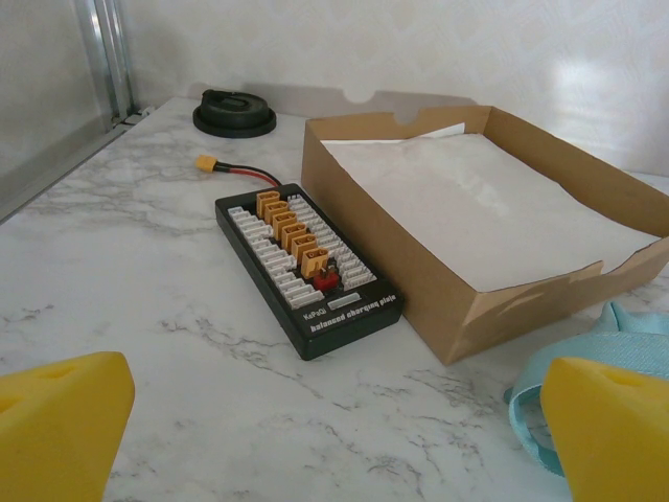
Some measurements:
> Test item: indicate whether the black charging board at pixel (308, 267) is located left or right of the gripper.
Left, no doubt.
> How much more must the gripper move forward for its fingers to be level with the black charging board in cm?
Close to 14.1 centimeters.
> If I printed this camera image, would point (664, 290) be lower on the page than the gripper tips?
No.
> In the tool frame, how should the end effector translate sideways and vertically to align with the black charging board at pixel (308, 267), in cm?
It's 1.8 centimeters left and 5.8 centimeters down in the gripper's frame.
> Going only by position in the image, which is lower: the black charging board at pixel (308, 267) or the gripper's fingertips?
In the image, the gripper's fingertips appear lower than the black charging board at pixel (308, 267).
